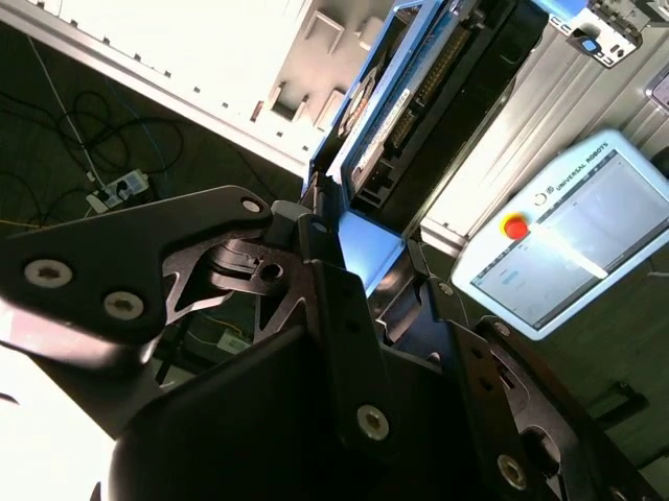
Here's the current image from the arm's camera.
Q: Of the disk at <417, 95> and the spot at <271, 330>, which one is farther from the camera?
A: disk at <417, 95>
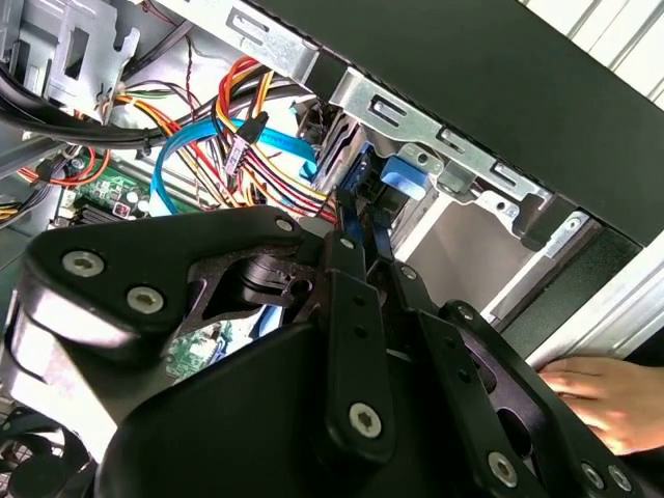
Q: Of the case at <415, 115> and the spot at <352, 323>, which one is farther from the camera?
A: case at <415, 115>
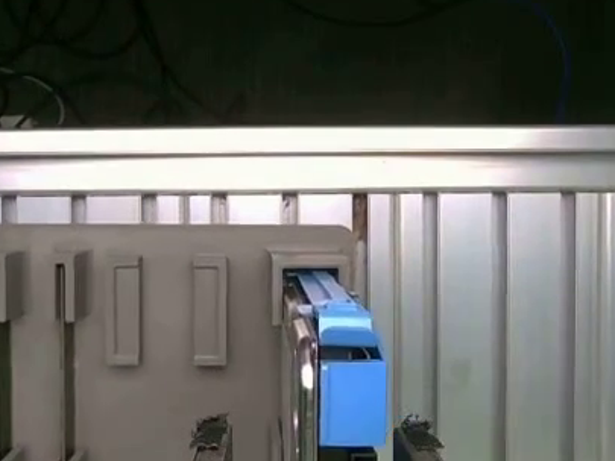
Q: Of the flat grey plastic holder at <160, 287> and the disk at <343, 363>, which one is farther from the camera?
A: flat grey plastic holder
